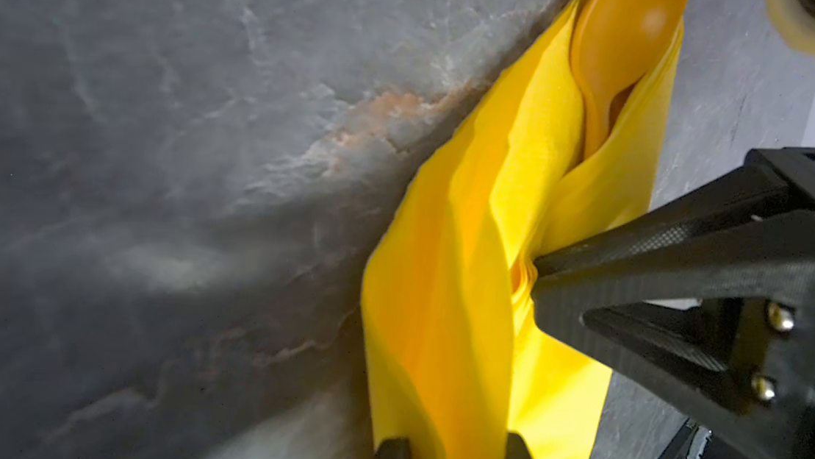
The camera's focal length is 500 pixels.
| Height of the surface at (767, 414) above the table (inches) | 2.8 |
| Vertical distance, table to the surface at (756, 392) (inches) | 2.6 |
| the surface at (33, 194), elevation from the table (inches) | 0.0 |
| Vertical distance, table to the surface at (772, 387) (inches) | 2.8 |
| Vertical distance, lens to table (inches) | 3.1 |
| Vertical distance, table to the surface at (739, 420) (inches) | 2.6 |
